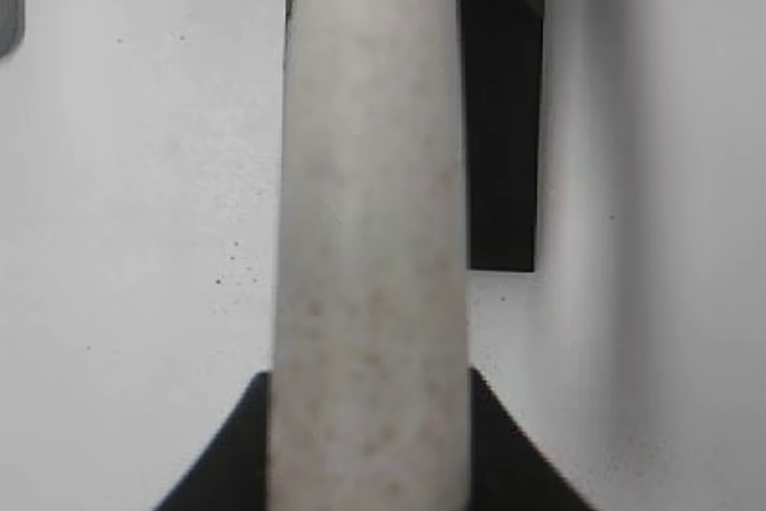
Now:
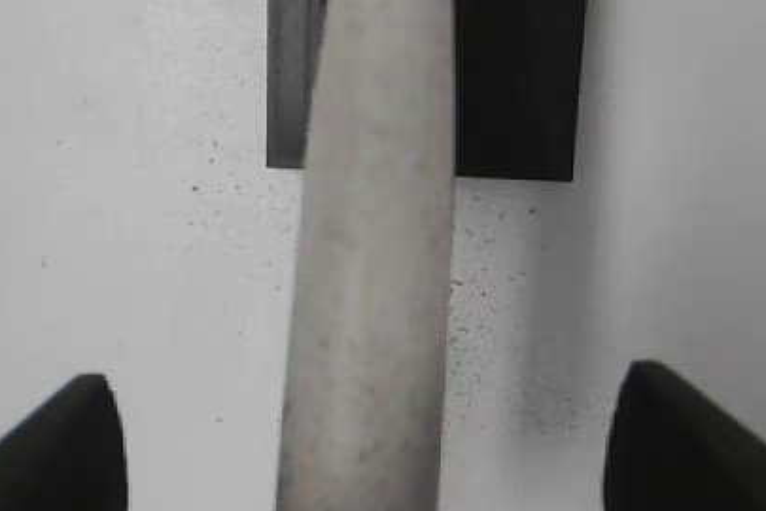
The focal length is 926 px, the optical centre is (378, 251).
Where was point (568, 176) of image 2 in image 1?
[530, 266]
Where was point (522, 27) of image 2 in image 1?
[488, 145]
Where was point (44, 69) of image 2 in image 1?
[97, 184]
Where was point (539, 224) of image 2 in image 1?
[508, 308]
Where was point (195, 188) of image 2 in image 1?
[218, 281]
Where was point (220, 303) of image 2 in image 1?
[236, 380]
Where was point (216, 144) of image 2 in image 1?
[237, 244]
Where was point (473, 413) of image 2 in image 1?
hidden
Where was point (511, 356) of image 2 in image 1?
hidden
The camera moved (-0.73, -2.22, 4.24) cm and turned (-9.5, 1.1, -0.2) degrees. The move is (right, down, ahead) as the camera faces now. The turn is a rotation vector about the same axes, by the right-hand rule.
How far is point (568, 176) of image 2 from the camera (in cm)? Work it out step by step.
In image 1: (530, 266)
Lens distortion: small
Without the rotation = (530, 266) rotated by (9.5, -1.1, 0.2) degrees = (514, 112)
Disparity in y = 112 − 176 = -64 px
Pixels from centre = 112 − 251 = -139 px
Depth = (focal length × move down − pixels from centre × move ahead) ÷ disparity = (926 × (-2.22) − (-139) × 4.24) ÷ (-64) = (-2055.72 − (-589.36)) ÷ (-64) = -1466.36 ÷ (-64) = 22.9 cm
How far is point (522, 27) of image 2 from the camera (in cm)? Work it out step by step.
In image 1: (488, 145)
Lens distortion: small
Without the rotation = (488, 145) rotated by (9.5, -1.1, 0.2) degrees = (474, -14)
Disparity in x = 474 − 522 = -48 px
Pixels from centre = 474 − 378 = 96 px
Depth = (focal length × move right − pixels from centre × move ahead) ÷ disparity = (926 × (-0.73) − 96 × 4.24) ÷ (-48) = (-675.98 − 407.04) ÷ (-48) = -1083.02 ÷ (-48) = 22.6 cm
